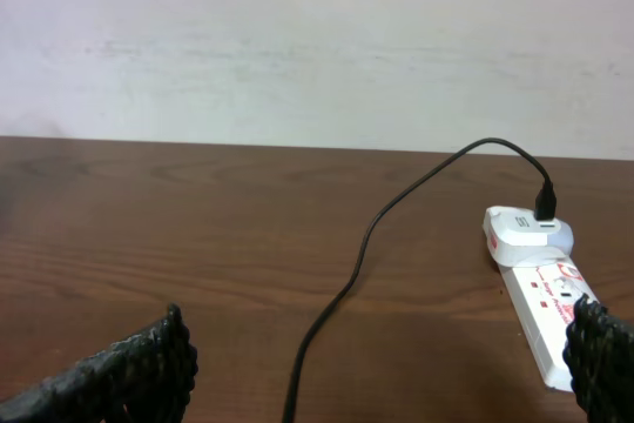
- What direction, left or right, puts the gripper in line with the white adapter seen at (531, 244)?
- Right
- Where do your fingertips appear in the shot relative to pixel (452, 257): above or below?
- Below
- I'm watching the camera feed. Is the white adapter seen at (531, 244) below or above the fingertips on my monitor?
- Above
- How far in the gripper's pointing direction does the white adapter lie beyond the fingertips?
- 21.3 centimeters
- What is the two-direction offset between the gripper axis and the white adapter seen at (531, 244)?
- Right by 13.5 centimeters, down by 9.2 centimeters
